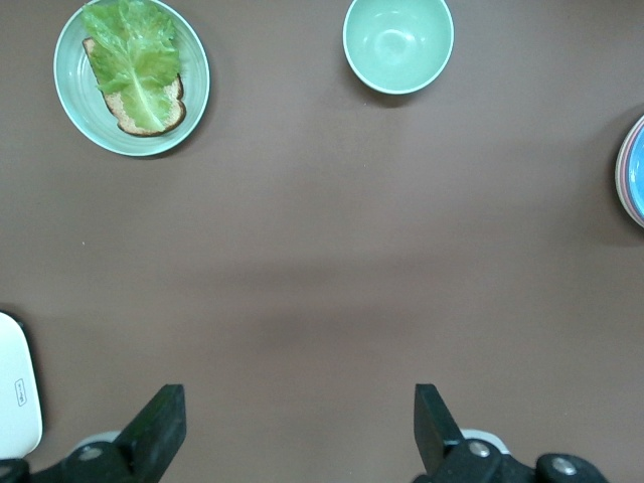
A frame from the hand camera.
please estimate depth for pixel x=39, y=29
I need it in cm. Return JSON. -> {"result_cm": 51.2}
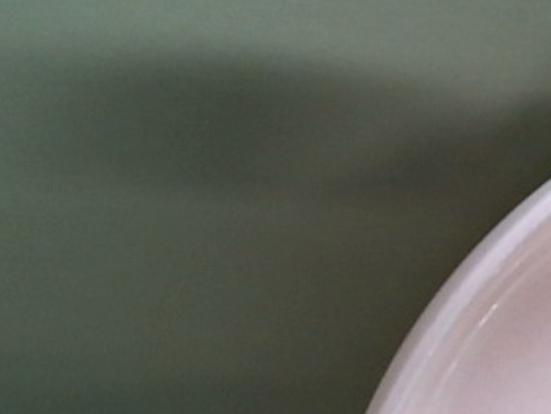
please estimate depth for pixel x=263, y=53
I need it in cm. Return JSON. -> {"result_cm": 23.1}
